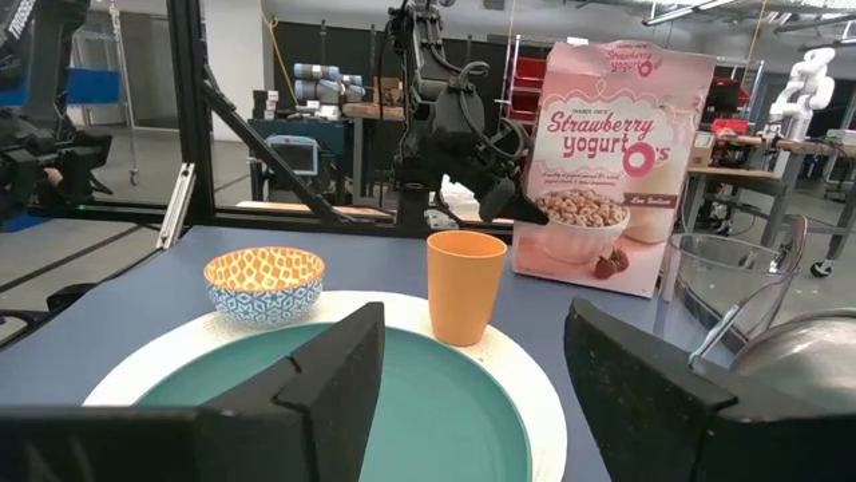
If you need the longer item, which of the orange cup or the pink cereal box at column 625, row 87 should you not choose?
the orange cup
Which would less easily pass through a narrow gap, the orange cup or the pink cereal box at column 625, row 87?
the pink cereal box
